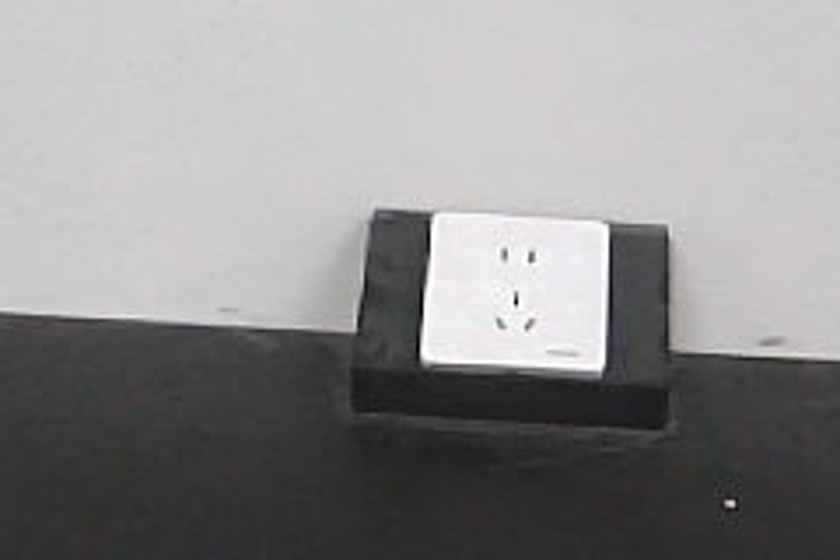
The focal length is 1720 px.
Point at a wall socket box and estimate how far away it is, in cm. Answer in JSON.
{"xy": [498, 320], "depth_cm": 80.1}
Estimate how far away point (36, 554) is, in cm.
68.2
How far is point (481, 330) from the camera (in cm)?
79.8
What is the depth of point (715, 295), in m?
0.863
